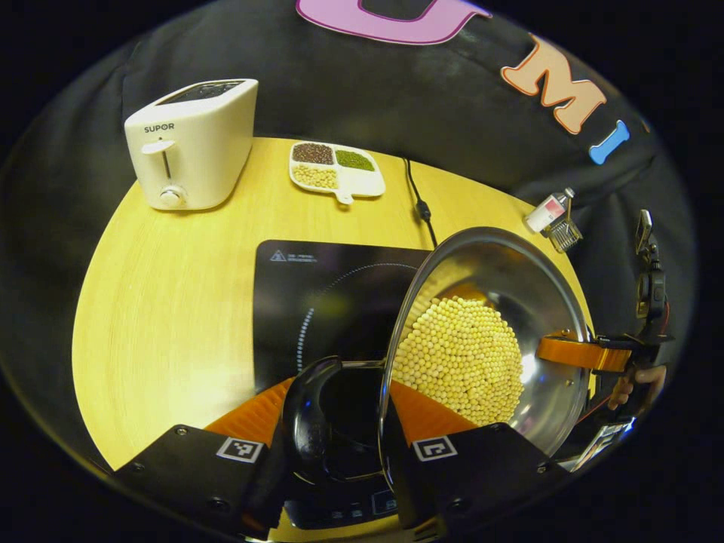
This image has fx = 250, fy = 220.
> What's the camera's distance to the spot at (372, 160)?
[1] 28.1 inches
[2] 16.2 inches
2
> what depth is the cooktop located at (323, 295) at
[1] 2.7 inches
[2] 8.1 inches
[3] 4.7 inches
2
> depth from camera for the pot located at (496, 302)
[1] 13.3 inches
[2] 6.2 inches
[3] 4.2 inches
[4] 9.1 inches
4
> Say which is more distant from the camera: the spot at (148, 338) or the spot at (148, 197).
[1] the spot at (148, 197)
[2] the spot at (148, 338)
1
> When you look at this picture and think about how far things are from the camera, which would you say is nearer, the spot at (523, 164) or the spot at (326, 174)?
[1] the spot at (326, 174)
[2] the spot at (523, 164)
1
